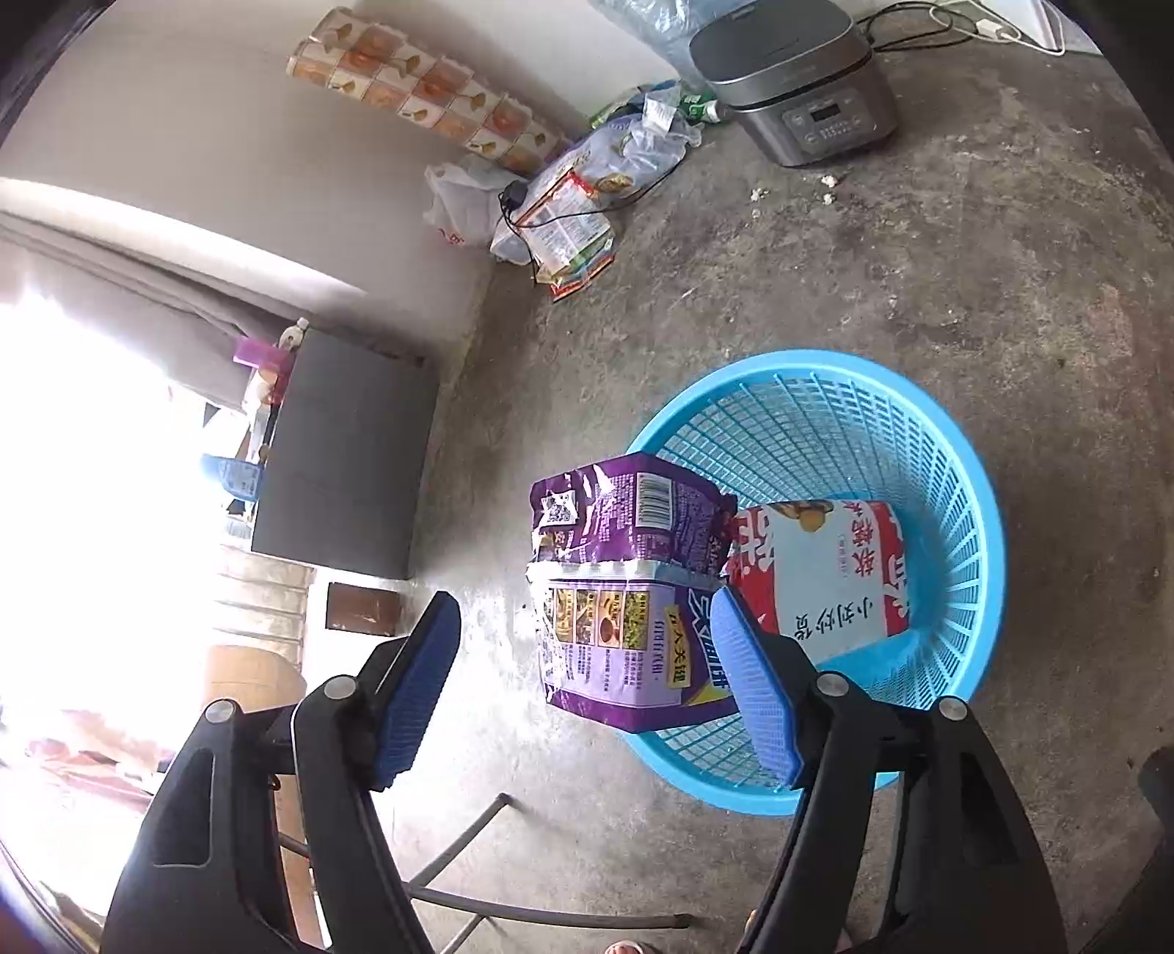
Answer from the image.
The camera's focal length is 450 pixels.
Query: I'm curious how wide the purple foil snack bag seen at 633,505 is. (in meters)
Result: 0.066 meters
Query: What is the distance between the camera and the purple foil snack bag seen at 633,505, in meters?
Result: 0.277 meters
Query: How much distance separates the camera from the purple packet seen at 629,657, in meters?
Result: 0.254 meters
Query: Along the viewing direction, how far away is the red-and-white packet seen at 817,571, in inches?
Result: 11.2 inches
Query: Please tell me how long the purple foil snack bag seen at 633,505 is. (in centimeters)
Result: 14.6 centimeters
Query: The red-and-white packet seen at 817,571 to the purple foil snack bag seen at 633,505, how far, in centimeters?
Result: 14.3 centimeters
